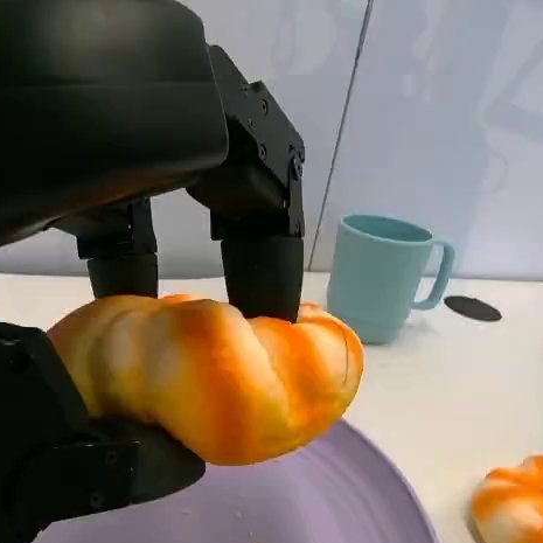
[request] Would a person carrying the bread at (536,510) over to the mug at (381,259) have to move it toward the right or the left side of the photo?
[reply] left
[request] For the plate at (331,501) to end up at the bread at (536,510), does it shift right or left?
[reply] right
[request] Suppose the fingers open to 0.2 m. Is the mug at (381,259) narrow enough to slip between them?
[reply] yes
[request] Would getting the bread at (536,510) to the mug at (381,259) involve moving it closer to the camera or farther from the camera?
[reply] farther
